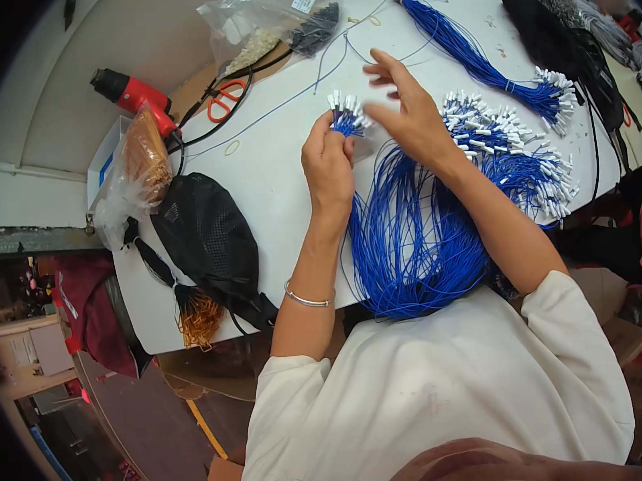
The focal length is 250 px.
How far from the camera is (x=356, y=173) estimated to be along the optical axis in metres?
0.33

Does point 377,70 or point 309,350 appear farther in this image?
point 309,350

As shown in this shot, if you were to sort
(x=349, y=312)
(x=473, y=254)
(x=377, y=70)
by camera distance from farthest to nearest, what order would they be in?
(x=349, y=312) > (x=473, y=254) > (x=377, y=70)

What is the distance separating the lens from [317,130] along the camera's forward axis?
25.6 cm

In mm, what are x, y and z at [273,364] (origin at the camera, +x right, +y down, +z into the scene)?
(-65, 162, 292)

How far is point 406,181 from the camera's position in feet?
1.00

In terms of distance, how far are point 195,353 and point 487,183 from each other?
48.22 inches

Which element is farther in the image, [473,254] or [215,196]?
[215,196]

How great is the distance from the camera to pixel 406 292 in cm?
31.6

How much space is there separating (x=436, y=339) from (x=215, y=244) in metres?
0.29

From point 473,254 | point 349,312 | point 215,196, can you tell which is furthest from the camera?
point 349,312

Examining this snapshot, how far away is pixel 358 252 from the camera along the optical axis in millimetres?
317

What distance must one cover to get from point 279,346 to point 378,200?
0.23m

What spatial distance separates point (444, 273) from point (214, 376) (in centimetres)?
107.7

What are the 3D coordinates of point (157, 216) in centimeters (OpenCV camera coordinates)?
(-29.6, -4.3, 37.1)

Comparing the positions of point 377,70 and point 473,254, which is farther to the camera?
point 473,254

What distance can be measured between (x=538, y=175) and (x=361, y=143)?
264 mm

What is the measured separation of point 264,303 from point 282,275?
5.6 centimetres

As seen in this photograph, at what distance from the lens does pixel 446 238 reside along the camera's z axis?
284 millimetres

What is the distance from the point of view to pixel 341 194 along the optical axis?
0.25 meters

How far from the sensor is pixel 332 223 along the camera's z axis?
25.7 cm

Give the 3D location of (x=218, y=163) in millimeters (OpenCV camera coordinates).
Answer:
(-183, -136, 398)

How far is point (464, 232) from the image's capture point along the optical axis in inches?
10.85
